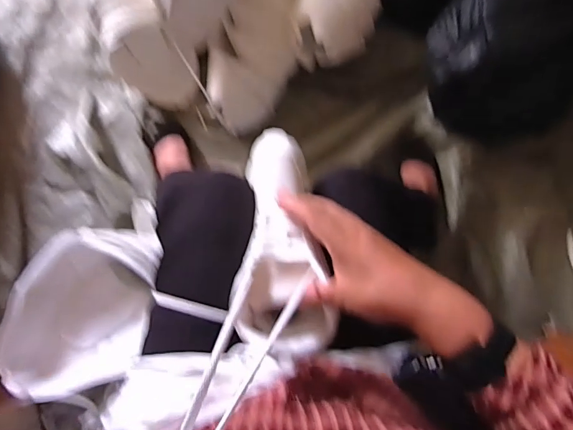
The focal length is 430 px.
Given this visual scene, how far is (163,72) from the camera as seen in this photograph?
3.268ft

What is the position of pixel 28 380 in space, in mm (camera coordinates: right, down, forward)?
(-297, 190, 493)

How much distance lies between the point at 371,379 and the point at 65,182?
0.829 m

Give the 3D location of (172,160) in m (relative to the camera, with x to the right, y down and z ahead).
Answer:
(-0.237, -0.113, 0.889)

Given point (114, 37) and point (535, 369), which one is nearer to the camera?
point (535, 369)

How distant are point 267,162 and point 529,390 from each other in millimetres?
324

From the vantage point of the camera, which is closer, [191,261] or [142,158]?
[191,261]

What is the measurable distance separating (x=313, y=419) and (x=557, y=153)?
2.924ft

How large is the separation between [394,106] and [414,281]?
69.2 cm

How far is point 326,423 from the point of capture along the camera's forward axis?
1.049ft

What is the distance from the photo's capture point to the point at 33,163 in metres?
0.967

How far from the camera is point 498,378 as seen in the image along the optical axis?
0.322 meters

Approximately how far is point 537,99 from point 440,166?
0.274 m

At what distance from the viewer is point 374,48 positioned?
100.0cm

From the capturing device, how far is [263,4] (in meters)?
1.028

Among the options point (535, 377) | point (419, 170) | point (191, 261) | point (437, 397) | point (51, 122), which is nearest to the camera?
point (535, 377)

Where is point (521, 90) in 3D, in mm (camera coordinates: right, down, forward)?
(536, -284, 972)

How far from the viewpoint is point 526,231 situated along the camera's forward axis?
95.5cm

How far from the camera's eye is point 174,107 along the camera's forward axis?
1009 millimetres

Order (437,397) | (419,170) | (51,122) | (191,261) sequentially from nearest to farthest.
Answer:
(437,397) < (191,261) < (419,170) < (51,122)

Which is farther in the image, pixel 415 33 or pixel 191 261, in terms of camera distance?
pixel 415 33

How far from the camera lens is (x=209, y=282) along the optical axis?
0.453 metres

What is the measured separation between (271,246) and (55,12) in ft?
3.272
